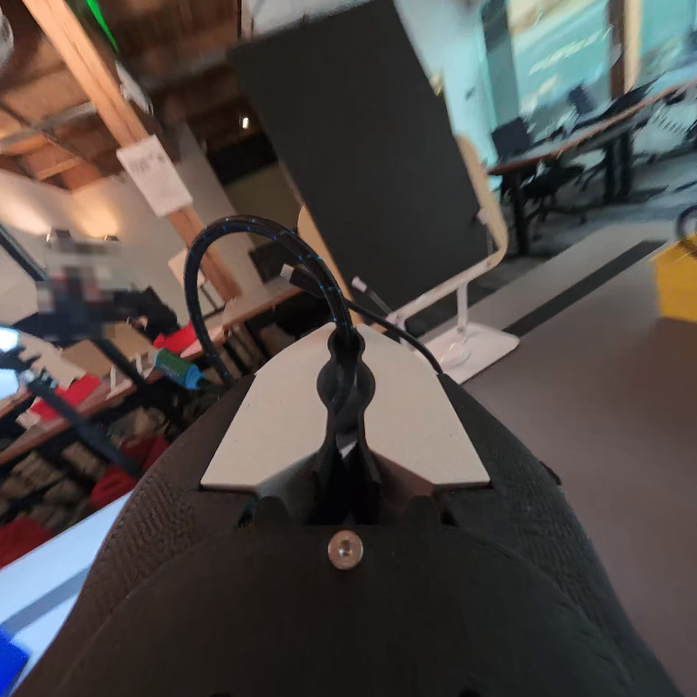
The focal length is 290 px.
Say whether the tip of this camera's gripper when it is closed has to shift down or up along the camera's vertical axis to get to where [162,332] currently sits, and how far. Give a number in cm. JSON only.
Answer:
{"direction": "up", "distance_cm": 10.2}

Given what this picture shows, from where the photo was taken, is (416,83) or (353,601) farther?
(416,83)

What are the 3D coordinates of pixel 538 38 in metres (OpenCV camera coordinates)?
(2.617, -4.280, 4.035)

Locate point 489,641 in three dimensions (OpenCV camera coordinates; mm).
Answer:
(19, 40, 40)

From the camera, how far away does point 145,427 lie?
2.194 meters

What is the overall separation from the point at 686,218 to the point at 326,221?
560mm

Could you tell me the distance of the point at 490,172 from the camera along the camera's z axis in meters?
2.328

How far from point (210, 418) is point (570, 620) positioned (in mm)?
82

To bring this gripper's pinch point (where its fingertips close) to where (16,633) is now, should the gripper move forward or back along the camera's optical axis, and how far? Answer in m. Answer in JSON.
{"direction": "forward", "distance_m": 0.273}

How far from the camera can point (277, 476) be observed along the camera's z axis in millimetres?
65

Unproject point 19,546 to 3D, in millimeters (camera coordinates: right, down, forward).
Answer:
(-1844, 1111, 1640)

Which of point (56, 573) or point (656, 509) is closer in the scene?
point (656, 509)

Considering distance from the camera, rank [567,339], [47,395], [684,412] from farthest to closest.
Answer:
[47,395]
[567,339]
[684,412]

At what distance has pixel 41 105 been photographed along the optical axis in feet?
10.480

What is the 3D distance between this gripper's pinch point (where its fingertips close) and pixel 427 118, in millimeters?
510

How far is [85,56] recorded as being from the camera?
182.1 cm

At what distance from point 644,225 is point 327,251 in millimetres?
834

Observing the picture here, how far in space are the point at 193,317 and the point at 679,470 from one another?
45.6 centimetres

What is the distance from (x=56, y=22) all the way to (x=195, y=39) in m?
2.901

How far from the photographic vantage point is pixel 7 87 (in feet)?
9.489

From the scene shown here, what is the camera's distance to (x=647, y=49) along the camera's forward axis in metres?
3.344

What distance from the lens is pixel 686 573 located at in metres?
0.236

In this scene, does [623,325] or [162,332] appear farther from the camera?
[162,332]

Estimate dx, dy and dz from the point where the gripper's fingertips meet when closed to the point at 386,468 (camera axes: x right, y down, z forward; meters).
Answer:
(0.009, 0.037, -0.076)

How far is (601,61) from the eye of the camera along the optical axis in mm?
3817

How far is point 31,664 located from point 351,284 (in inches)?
25.63

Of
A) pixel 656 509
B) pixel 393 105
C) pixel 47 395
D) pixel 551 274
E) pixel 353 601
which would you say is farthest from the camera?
pixel 551 274
